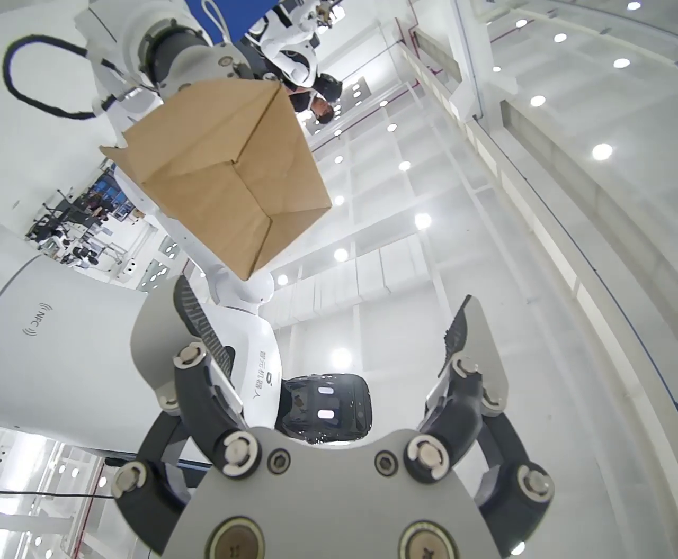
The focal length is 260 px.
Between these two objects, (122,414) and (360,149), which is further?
(360,149)

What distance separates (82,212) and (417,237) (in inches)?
276.85

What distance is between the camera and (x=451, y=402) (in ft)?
0.233

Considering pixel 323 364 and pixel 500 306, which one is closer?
pixel 500 306

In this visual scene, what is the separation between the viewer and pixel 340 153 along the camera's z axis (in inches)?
301.95

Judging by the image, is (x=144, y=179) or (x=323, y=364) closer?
(x=144, y=179)

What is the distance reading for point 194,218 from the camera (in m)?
0.131

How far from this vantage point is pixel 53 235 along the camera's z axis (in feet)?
14.721

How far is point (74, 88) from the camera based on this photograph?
2204 millimetres

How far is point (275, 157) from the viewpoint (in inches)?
5.20

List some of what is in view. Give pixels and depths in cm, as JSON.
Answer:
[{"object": "carton", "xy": [228, 170], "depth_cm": 12.6}]

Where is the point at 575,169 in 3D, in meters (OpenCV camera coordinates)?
(3.793, -1.807, 3.642)

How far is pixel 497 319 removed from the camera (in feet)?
13.399

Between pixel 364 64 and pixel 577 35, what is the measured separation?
4952 mm

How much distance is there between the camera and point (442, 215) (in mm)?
5393

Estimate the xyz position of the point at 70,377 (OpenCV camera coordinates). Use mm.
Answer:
(-296, 103, 267)

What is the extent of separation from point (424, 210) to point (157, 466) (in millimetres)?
6211

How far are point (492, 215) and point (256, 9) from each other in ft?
17.501
